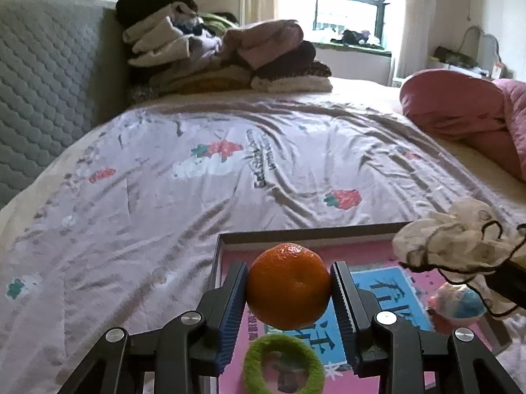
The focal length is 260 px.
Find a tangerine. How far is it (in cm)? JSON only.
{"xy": [290, 281], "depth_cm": 10.4}
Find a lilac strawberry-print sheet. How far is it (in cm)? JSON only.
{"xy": [119, 249], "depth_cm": 30.5}
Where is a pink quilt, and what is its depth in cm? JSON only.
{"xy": [510, 120], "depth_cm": 60.6}
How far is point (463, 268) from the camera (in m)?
0.099
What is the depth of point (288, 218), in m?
0.400
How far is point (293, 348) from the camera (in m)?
0.208
